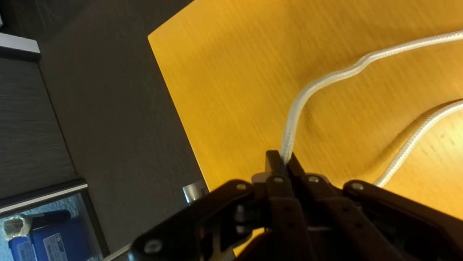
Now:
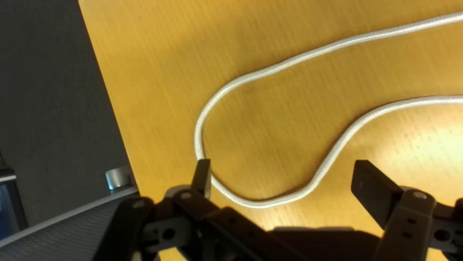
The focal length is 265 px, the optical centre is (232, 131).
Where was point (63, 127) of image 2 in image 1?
[122, 138]
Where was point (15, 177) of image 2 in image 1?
[87, 185]
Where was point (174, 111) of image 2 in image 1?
[241, 130]
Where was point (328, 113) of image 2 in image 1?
[397, 121]
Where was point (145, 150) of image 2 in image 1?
[217, 166]
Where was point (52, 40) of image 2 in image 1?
[107, 60]
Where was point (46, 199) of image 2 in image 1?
[113, 204]
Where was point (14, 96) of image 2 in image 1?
[80, 114]
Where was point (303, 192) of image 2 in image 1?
hidden
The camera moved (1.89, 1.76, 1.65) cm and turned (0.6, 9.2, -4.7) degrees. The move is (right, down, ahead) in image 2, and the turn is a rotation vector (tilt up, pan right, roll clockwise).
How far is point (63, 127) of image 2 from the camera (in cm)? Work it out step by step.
Same point in image 1: (122, 138)
Lens distortion: small
With the camera's turn undone = (122, 138) rotated by (-0.6, -9.2, 4.7) degrees = (68, 130)
Shift in x = 68 − 63 = 5 px, too small to triangulate
Estimated depth ≈ 146.5 cm
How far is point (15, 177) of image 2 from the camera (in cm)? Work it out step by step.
Same point in image 1: (87, 185)
Lens distortion: small
With the camera's turn undone = (87, 185) rotated by (-0.6, -9.2, 4.7) degrees = (21, 179)
Shift in x = 21 − 15 = 6 px, too small to triangulate
Estimated depth ≈ 158.0 cm
